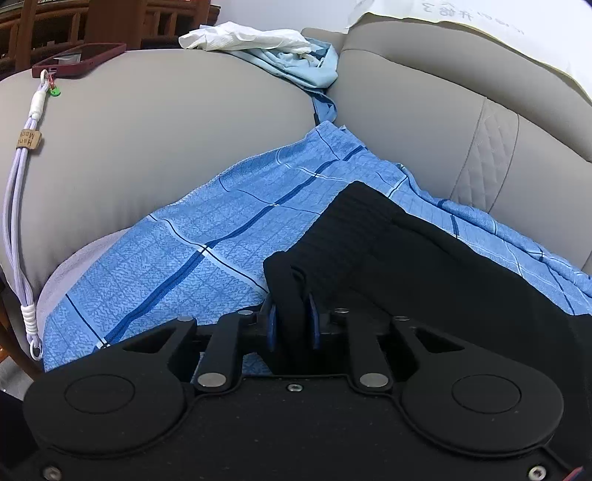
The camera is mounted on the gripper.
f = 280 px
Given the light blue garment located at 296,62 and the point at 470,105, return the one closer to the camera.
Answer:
Pretty sure it's the point at 470,105.
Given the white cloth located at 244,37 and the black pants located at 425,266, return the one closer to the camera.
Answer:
Pretty sure it's the black pants.
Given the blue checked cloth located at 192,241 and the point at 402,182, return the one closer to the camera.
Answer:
Pretty sure it's the blue checked cloth located at 192,241.
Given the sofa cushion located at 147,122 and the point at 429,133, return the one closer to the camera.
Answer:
Pretty sure it's the sofa cushion located at 147,122.
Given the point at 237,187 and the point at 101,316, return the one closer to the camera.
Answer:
Pretty sure it's the point at 101,316.
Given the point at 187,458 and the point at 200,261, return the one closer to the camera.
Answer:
Pretty sure it's the point at 187,458.
